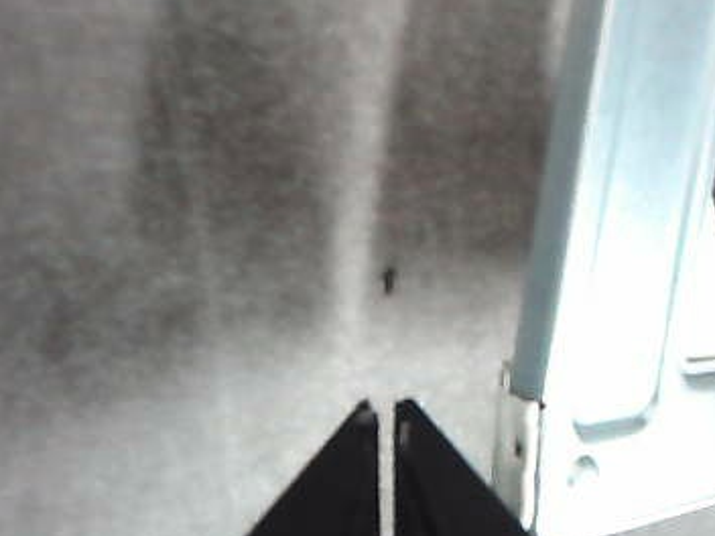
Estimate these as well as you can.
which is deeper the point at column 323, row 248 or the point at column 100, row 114 The point at column 323, row 248 is the farther one.
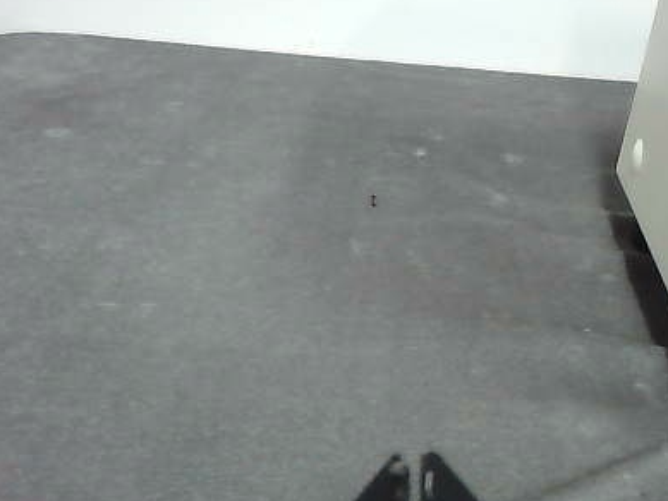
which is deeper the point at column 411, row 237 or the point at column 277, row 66 The point at column 277, row 66 is the farther one.
